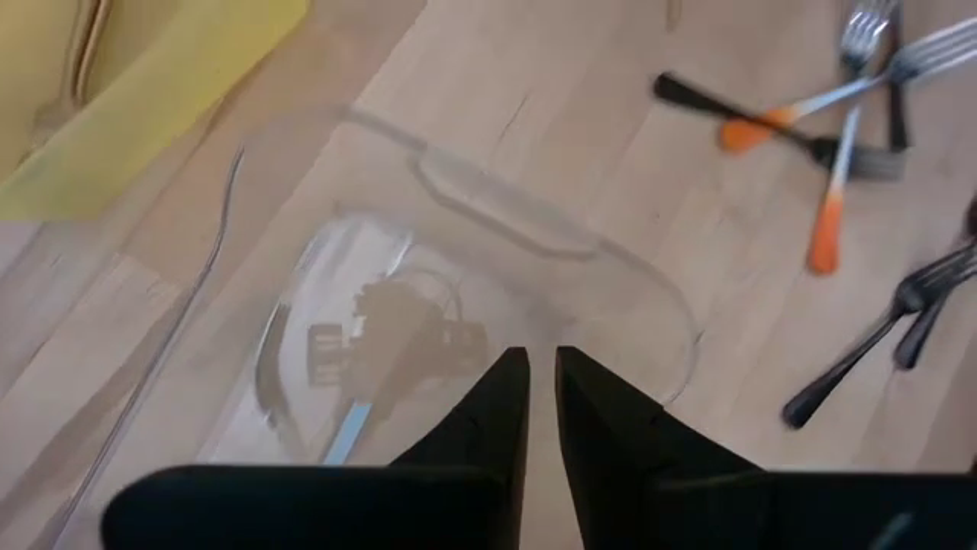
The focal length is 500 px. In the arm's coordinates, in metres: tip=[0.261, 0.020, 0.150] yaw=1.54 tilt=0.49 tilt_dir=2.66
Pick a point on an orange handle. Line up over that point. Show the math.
Orange handle: pixel (822, 260)
Spot straight below the gripper: (444, 342)
Error right in the picture ≈ 0.244 m
Error up in the picture ≈ 0.051 m
Picture right, in the arm's axes = (cos(yaw), sin(yaw)) = (cos(1.54), sin(1.54)) = (0.031, 1.000)
Picture up, in the arm's axes = (-sin(yaw), cos(yaw)) = (-1.000, 0.031)
Move = error right × picture right + error up × picture up = 0.244 × (0.031, 1.000) + 0.051 × (-1.000, 0.031) = (-0.043, 0.246) m
New position = tip + move = (0.261, 0.020) + (-0.043, 0.246) = (0.218, 0.266) m
Length of the move = √((-0.043)² + 0.246²) = 0.250 m
Lined up before the move (within 0.02 m)? 0.250 ≥ 0.02, so no
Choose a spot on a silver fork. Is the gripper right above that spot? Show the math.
Silver fork: pixel (866, 25)
Spot straight below the gripper: (444, 342)
Error right in the picture ≈ 0.281 m
Error up in the picture ≈ 0.210 m
Picture right, in the arm's axes = (cos(yaw), sin(yaw)) = (cos(1.54), sin(1.54)) = (0.031, 1.000)
Picture up, in the arm's axes = (-sin(yaw), cos(yaw)) = (-1.000, 0.031)
Move = error right × picture right + error up × picture up = 0.281 × (0.031, 1.000) + 0.210 × (-1.000, 0.031) = (-0.201, 0.288) m
New position = tip + move = (0.261, 0.020) + (-0.201, 0.288) = (0.060, 0.308) m
Length of the move = √((-0.201)² + 0.288²) = 0.351 m
Lined up (within 0.02 m)? 0.351 ≥ 0.02, so no
